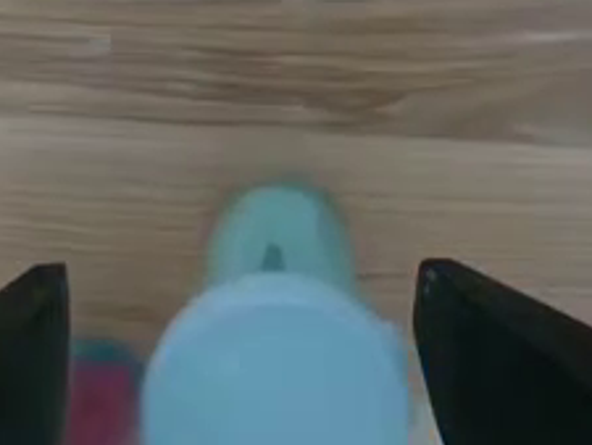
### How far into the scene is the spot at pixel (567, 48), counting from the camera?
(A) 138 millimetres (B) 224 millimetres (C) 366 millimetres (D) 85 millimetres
(A)

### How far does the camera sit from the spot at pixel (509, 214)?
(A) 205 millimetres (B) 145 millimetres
(B)

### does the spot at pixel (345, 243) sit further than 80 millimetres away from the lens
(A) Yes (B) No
(A)

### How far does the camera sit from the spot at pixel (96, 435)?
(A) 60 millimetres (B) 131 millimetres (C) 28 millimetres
(B)

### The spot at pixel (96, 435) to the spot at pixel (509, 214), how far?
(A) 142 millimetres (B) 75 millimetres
(B)

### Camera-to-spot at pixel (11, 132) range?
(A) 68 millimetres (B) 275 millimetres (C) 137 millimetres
(C)

